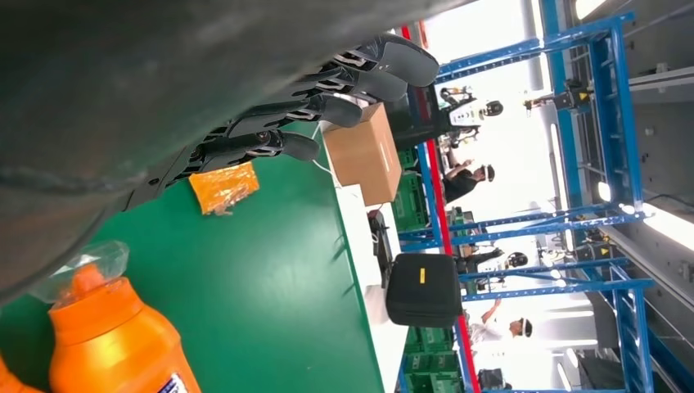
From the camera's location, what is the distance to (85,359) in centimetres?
23.5

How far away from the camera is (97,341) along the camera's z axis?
24.0 centimetres

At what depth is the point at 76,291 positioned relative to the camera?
0.802 feet

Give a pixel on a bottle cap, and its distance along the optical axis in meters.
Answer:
(98,314), 0.244 meters

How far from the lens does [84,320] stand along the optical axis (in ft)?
0.784

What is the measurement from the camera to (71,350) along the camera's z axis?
23.6 centimetres
